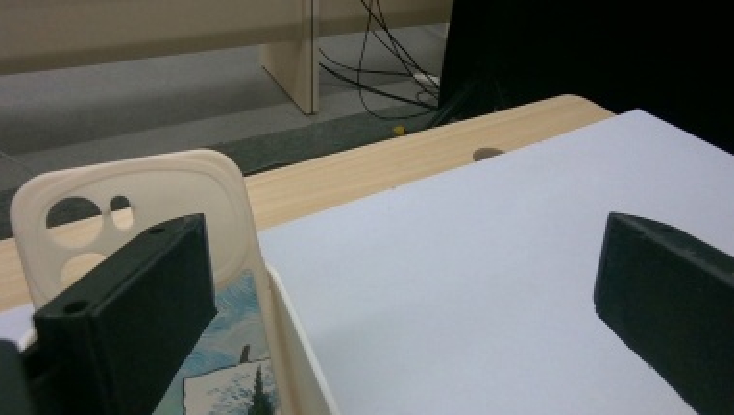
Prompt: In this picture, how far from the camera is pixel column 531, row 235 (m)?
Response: About 0.371 m.

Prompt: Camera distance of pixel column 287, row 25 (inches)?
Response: About 59.4 in.

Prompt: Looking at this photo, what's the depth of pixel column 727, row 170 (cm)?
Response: About 45.5 cm.

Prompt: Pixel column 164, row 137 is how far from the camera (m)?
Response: About 1.580 m.

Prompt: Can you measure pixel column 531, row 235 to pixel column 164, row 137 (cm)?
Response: About 154.5 cm.

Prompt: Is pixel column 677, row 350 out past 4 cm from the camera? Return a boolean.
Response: True

